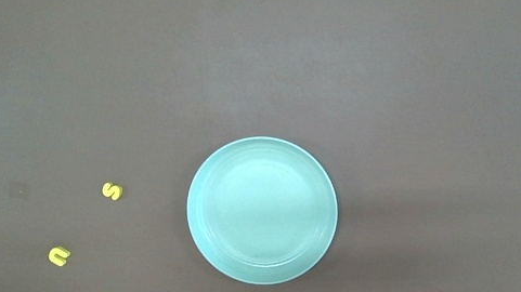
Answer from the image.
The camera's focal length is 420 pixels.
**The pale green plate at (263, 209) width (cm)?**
20 cm

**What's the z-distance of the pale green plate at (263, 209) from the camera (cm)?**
57 cm

